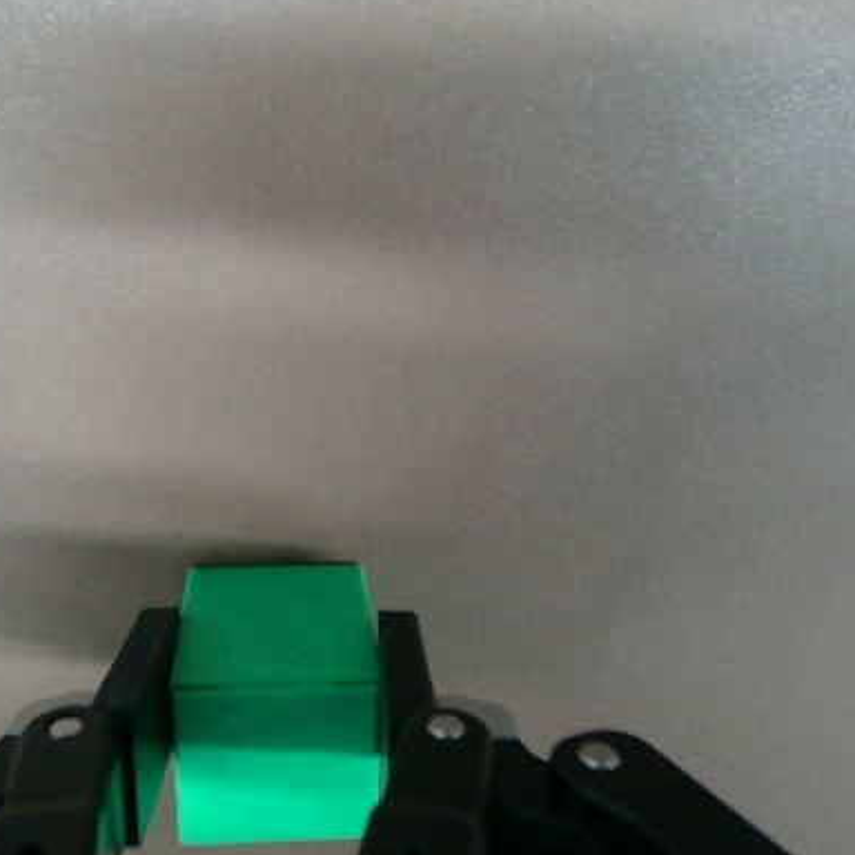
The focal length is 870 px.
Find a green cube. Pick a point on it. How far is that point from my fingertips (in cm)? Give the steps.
Where the fingertips would meet: pixel (277, 696), depth ≈ 16.4 cm
Green cube: pixel (274, 702), depth ≈ 13.5 cm
Ahead = object depth − fingertip depth = 13.5 − 16.4 = -2.9 cm
Right of the fingertips ≈ 0.1 cm
Down from the fingertips ≈ -1.0 cm
Distance = √(ahead² + right² + down²) = √((-2.9)² + 0.1² + (-1.0)²) = 3.1 cm
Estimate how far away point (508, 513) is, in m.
0.17
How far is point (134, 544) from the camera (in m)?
0.16
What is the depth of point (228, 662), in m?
0.14
